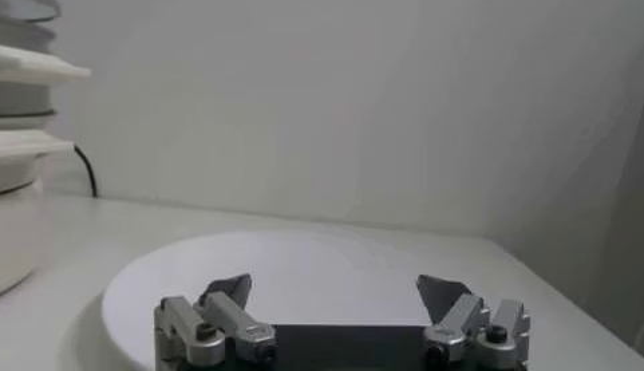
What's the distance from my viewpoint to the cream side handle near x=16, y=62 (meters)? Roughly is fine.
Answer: Looks like 0.29 m.
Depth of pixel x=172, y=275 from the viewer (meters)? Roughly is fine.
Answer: Looks like 0.38 m.
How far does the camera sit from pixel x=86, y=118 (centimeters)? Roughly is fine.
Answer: Close to 67 cm.
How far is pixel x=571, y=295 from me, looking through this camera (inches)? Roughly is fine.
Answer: Depth: 30 in.
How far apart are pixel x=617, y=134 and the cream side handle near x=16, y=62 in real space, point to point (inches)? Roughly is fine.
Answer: It comes to 31 in.
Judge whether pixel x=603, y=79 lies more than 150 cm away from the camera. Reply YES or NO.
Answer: NO
